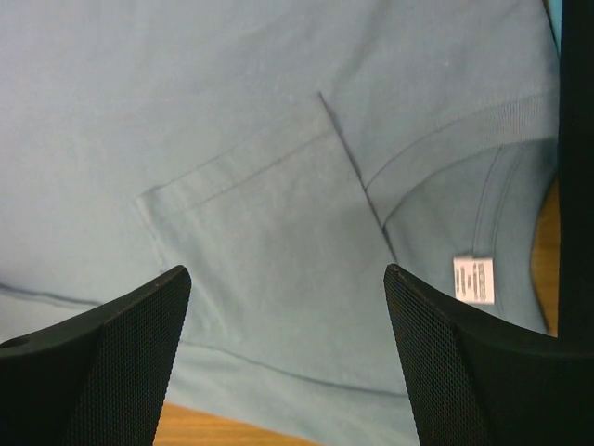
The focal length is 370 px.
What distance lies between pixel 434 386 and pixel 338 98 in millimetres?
165

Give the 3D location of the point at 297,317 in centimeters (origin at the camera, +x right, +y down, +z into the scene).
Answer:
(-0.2, 6.8, 27.0)

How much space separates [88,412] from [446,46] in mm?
206

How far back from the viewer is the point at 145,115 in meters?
0.276

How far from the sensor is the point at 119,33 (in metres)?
0.264

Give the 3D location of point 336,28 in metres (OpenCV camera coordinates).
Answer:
(0.021, -0.110, 0.202)

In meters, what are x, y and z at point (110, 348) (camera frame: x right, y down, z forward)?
(-0.047, 0.031, 0.089)

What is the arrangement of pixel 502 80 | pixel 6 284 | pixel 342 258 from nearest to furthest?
1. pixel 502 80
2. pixel 342 258
3. pixel 6 284

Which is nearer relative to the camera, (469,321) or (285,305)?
(469,321)

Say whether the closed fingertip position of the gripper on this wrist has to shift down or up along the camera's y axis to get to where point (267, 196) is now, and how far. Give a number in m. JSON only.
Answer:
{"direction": "up", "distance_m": 0.039}

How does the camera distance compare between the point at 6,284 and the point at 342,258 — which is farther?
the point at 6,284

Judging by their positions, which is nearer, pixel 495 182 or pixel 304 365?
pixel 495 182

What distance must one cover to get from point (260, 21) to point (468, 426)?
0.741 ft

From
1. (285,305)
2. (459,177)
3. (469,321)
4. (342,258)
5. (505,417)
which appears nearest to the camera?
(505,417)

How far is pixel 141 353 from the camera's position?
0.348 feet

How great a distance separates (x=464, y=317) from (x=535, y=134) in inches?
5.04

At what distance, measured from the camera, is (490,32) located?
172 millimetres

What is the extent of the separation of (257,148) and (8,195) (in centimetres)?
31.4

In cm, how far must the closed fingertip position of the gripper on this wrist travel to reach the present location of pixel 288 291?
12.1

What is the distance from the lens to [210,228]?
28.0cm

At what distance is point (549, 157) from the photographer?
0.178m

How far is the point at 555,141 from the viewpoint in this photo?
175mm

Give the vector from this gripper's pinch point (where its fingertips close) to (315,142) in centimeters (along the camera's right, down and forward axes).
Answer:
(1.6, -7.1, 7.7)

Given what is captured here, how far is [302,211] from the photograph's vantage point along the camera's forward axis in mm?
243

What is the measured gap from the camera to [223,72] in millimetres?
238

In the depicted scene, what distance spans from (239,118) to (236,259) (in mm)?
104

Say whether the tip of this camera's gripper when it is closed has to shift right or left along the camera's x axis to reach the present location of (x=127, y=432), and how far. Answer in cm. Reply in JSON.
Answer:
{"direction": "left", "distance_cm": 4.1}
